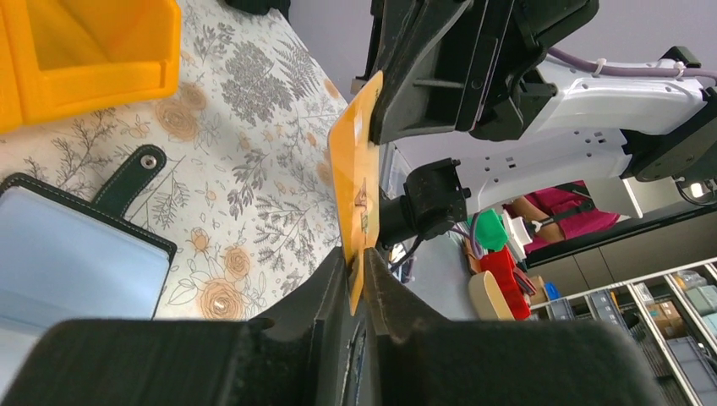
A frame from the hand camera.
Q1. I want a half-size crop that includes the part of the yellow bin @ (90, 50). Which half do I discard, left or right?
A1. right

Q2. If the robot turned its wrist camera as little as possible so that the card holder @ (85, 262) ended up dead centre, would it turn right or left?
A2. left

